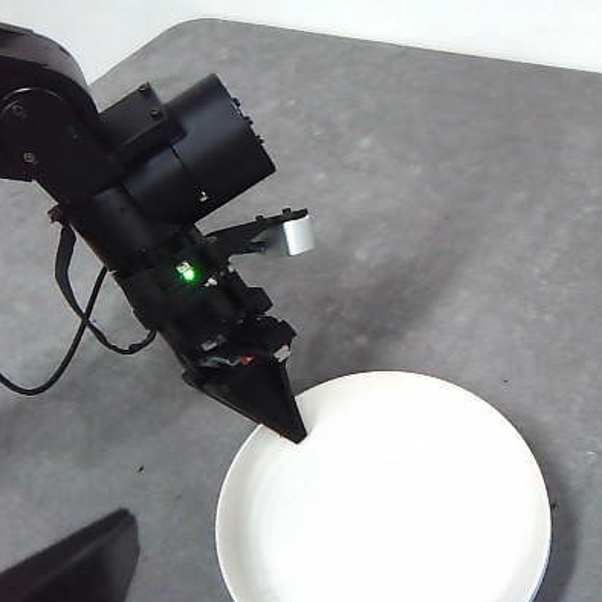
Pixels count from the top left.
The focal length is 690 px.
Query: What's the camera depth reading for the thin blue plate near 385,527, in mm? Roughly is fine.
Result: About 453 millimeters
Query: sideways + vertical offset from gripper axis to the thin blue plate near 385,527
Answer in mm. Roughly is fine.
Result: Left: 3 millimeters, down: 192 millimeters
